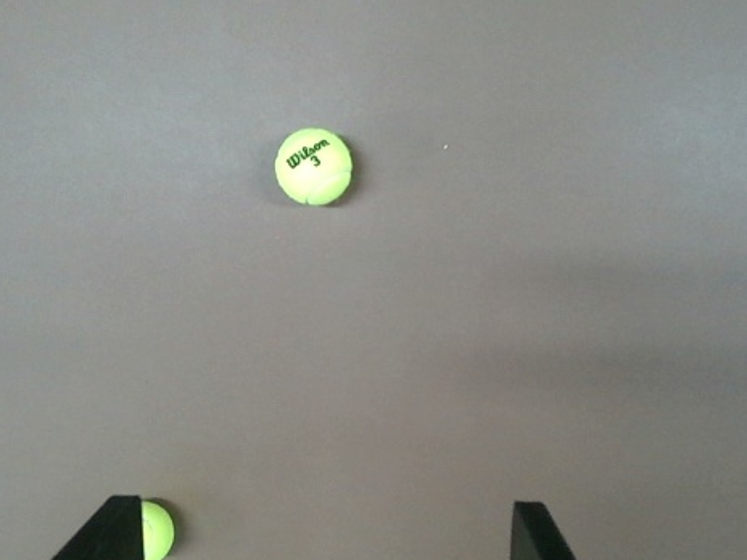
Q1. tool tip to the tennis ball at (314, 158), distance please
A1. 16.6 inches

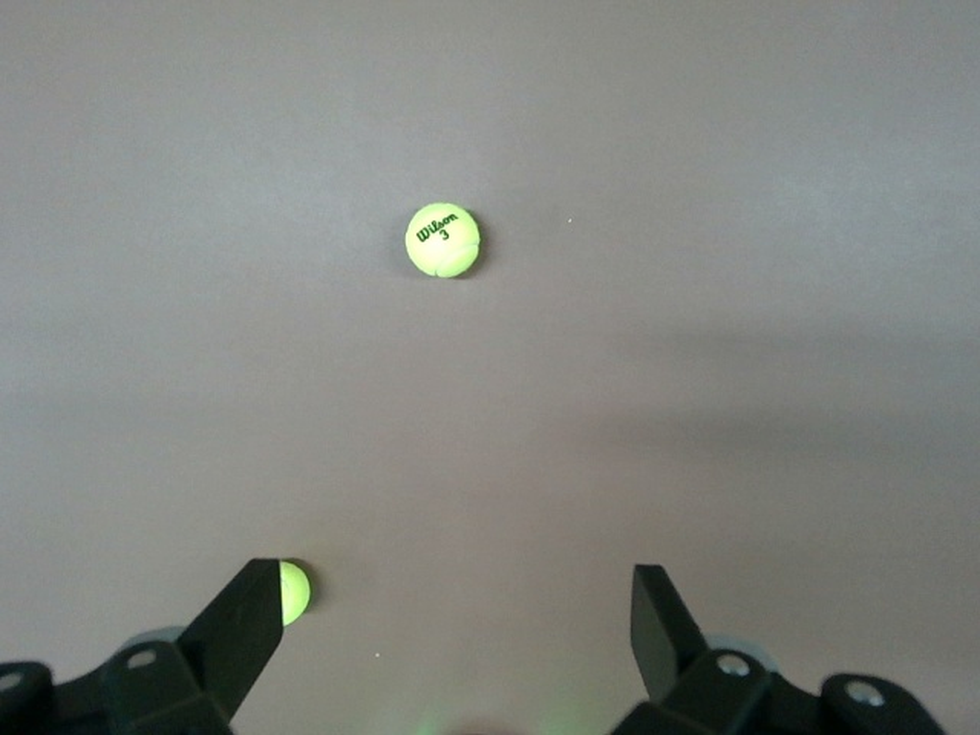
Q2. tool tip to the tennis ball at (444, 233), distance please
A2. 16.3 inches

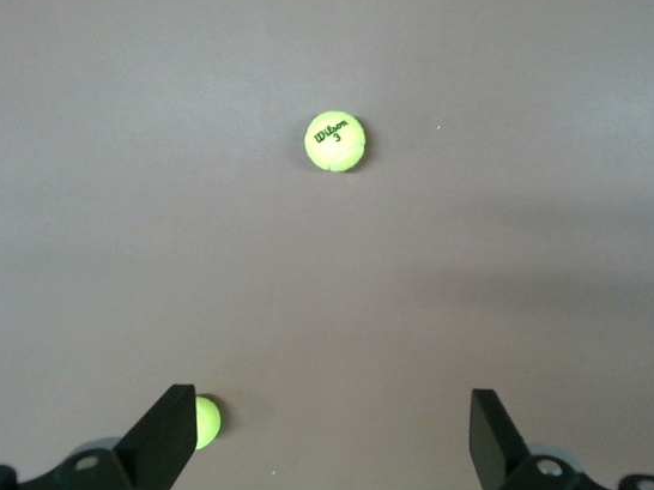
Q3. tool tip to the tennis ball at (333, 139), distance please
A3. 15.2 inches

